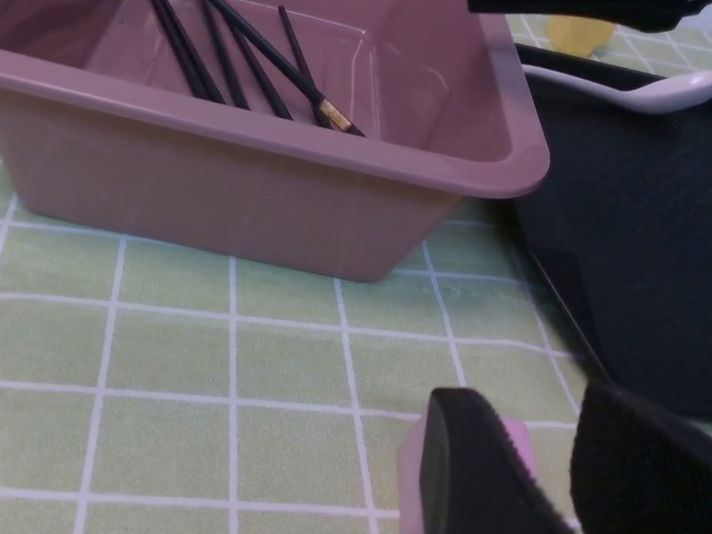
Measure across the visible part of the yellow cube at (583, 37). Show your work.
Real size ≈ 4.4 cm
Opposite edges: (546, 31), (608, 42)
Size in pixels = √((608 - 546)² + (42 - 31)²) = 63 px
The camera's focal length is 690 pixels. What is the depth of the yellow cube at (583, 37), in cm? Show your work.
Depth = focal length · real size / size in pixels = 690 · 4.4 / 63 = 48.2 cm
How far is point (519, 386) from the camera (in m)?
0.289
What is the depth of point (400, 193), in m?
0.241
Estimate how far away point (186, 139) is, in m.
0.230
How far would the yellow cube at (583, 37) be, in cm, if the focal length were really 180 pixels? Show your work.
Depth = focal length · real size / size in pixels = 180 · 4.4 / 63 = 12.6 cm
